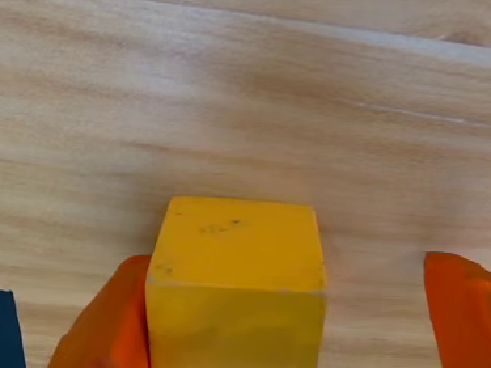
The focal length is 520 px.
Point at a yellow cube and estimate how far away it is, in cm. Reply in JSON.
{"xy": [237, 271], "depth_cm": 11.3}
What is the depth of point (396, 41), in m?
0.121
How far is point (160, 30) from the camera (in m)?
0.119
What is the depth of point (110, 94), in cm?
12.6
